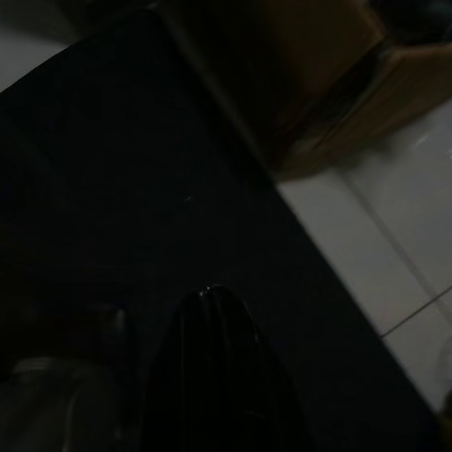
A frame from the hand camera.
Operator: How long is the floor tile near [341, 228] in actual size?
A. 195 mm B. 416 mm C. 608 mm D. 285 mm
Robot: D.
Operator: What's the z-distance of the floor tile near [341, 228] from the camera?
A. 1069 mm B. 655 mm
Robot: B.
